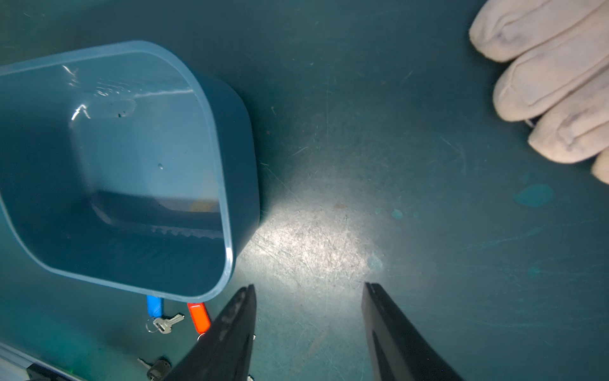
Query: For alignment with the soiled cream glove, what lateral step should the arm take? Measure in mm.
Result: right: 128
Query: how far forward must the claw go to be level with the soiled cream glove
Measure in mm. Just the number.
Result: 75
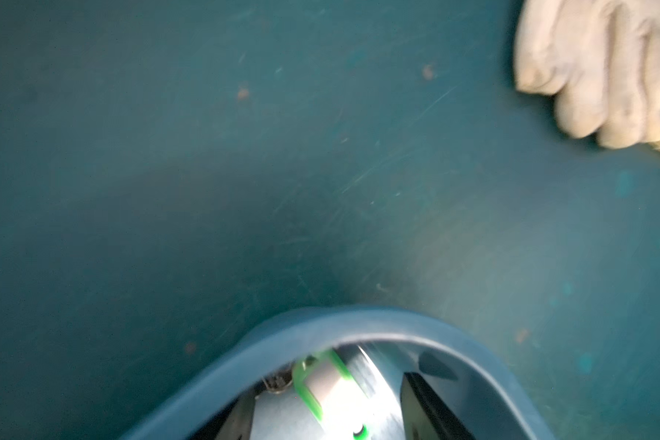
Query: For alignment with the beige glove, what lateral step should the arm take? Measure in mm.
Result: right: 151
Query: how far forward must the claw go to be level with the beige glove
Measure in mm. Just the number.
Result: 104
